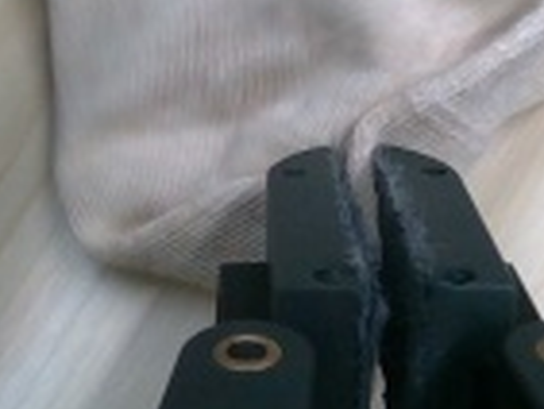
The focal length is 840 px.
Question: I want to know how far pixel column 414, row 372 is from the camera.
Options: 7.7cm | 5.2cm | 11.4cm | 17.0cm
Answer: 7.7cm

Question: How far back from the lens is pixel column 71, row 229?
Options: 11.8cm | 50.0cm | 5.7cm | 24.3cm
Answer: 11.8cm

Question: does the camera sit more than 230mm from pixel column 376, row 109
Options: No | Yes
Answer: No

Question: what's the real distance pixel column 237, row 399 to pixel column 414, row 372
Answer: 1.9cm

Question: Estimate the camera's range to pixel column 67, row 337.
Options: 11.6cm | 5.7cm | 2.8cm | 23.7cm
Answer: 11.6cm

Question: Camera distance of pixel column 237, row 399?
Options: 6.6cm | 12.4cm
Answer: 6.6cm

